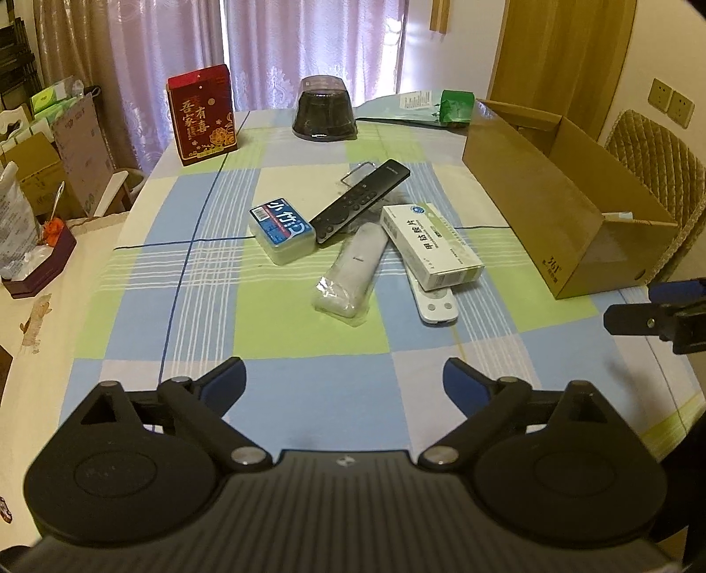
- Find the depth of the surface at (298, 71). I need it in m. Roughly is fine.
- The surface at (298, 71) sits about 1.31 m away.
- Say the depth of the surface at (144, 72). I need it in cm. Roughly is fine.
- Around 109 cm.
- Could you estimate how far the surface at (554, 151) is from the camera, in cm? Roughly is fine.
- 53 cm.
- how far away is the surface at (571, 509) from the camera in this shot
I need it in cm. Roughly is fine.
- Depth: 4 cm.
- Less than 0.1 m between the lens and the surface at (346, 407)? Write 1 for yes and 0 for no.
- 0
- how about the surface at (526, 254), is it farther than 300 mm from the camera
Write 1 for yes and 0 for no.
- 1
